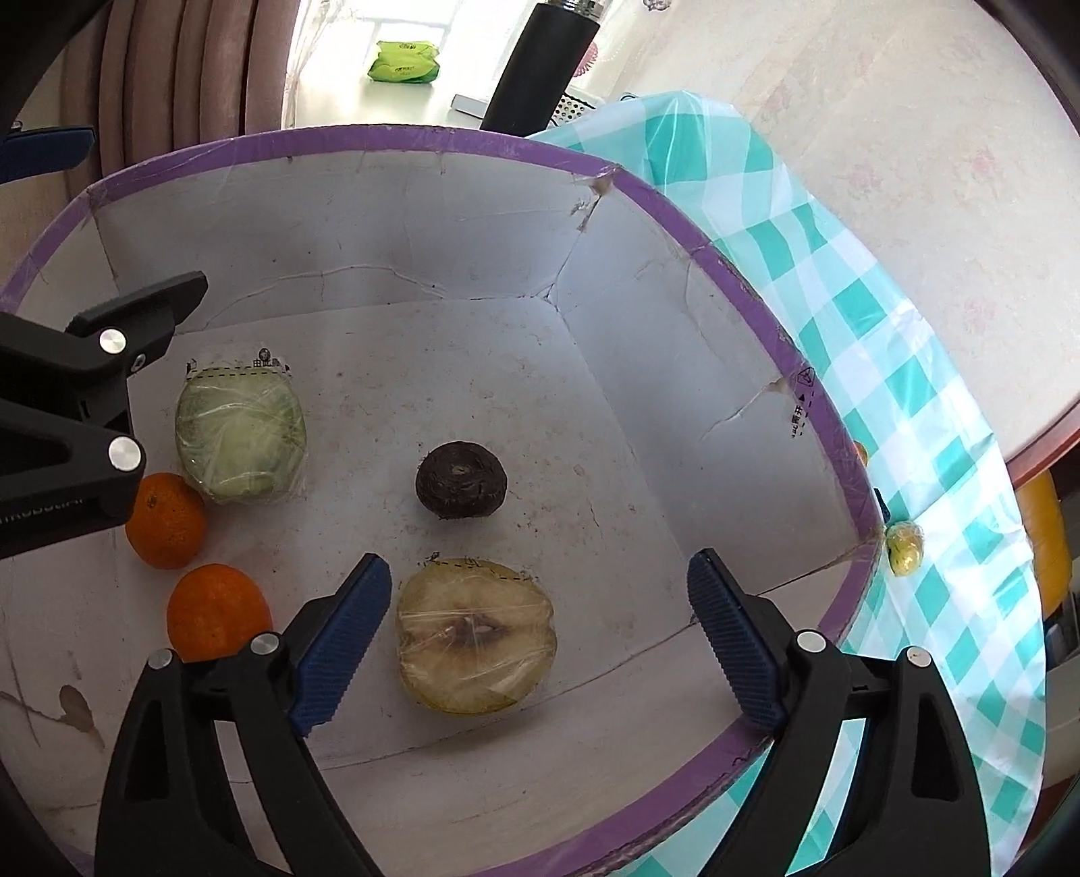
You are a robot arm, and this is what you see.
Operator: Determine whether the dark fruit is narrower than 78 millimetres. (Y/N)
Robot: Y
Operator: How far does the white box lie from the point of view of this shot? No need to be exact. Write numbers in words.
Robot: Two hundred nineteen millimetres
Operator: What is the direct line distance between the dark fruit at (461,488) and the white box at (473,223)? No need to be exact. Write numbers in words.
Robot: One hundred fifty-seven millimetres
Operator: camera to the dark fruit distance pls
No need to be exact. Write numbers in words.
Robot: One hundred seventy-four millimetres
